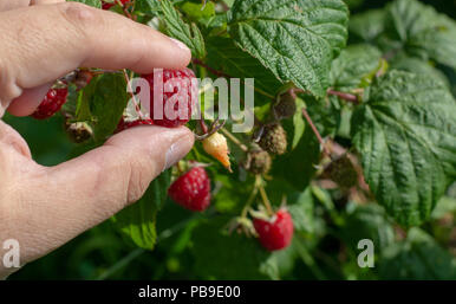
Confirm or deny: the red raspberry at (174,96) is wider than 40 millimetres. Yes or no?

no

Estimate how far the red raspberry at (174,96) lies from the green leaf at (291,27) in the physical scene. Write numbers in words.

fifty-two millimetres

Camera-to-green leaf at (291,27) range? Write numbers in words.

two hundred sixty-five millimetres

